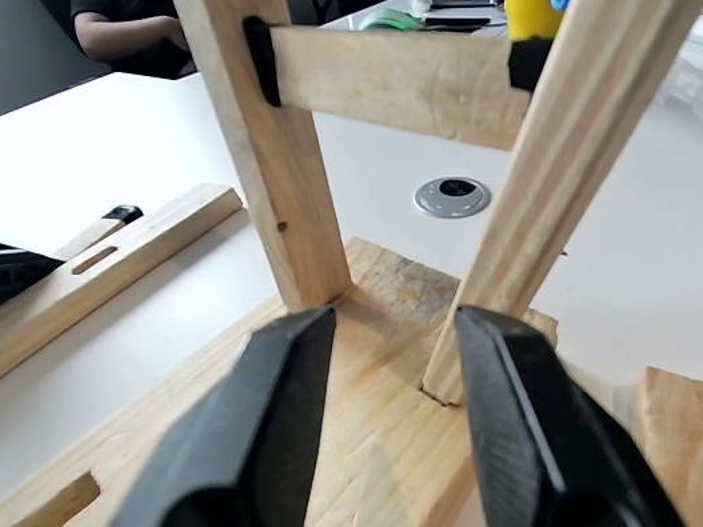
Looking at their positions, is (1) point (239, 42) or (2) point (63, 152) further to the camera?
(2) point (63, 152)

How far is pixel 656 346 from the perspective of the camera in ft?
0.598

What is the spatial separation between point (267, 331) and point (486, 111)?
0.079 m

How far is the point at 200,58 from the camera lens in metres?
0.159

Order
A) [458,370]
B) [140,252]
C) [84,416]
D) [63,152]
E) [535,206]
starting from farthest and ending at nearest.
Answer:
[63,152], [140,252], [84,416], [458,370], [535,206]

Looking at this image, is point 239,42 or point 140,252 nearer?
point 239,42

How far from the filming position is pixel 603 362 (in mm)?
181

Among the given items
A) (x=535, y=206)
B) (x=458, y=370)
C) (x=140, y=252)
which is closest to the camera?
(x=535, y=206)

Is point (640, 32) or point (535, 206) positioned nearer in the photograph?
point (640, 32)

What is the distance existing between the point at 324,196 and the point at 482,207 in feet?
0.502

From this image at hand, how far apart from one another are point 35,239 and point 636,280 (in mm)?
448

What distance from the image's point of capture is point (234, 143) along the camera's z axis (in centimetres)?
16.9

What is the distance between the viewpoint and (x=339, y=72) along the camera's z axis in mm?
136

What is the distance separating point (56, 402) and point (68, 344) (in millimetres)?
44

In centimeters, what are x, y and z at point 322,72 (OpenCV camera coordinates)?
(-0.9, -6.2, 14.1)

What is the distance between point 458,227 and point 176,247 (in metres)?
0.205

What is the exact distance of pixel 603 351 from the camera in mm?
186

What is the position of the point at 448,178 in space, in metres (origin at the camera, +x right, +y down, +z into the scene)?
(0.082, -0.071, 0.343)

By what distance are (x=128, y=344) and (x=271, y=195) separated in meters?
0.141

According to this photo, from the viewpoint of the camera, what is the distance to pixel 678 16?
6.8 centimetres

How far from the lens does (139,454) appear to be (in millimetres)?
160

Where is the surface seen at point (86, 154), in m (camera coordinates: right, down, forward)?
(-0.305, -0.124, 0.509)

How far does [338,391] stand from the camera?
0.548ft
